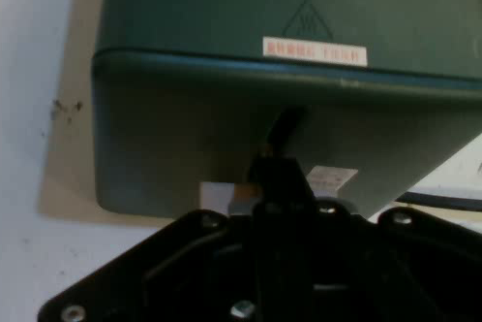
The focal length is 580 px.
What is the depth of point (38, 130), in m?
0.320
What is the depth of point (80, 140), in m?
0.319
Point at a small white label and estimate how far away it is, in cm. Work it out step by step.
Pixel: (339, 54)
Edge pixels: (263, 46), (367, 57)
Size in pixels = √((367 - 263)² + (57 - 46)²) = 105 px
Actual size ≈ 3.0 cm
Depth = focal length · actual size / size in pixels = 580 · 3.0 / 105 = 16.6 cm
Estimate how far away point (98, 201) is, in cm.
29.1
